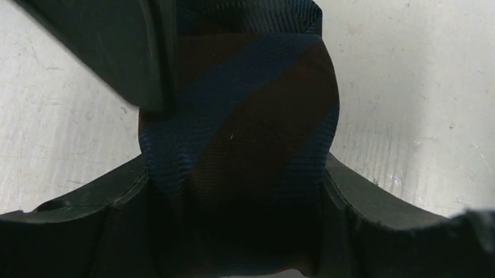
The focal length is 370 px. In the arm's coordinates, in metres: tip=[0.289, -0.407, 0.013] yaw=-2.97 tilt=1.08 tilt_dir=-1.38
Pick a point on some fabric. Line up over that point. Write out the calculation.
Fabric: at (235, 148)
Spot straight below the gripper: (244, 139)
Error right in the image ≈ 0.002 m
Error up in the image ≈ -0.006 m
Image right, in the arm's axes = (cos(yaw), sin(yaw)) = (cos(-2.97), sin(-2.97)) = (-0.985, -0.171)
Image up, in the arm's axes = (-sin(yaw), cos(yaw)) = (0.171, -0.985)
Move = error right * image right + error up * image up = 0.002 * (-0.985, -0.171) + (-0.006) * (0.171, -0.985) = (-0.003, 0.006) m
Goal = tip + move = (0.289, -0.407) + (-0.003, 0.006) = (0.286, -0.401) m
Length of the move = sqrt((-0.003)^2 + 0.006^2) = 0.007 m
Lined up already (within 0.02 m)? 0.007 < 0.02, so yes
